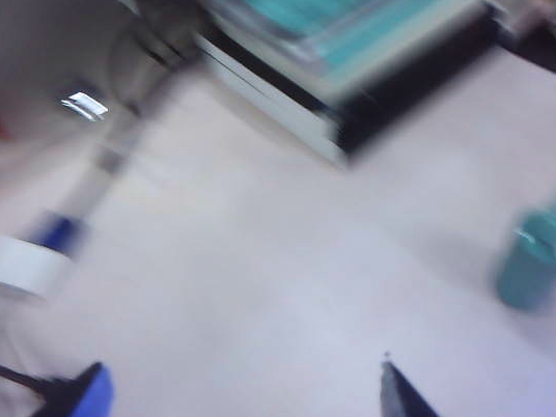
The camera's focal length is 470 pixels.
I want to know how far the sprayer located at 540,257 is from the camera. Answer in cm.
around 31.7 cm
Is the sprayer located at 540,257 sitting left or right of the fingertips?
right
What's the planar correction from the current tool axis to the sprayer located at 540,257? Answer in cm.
right 17.7 cm, down 11.4 cm
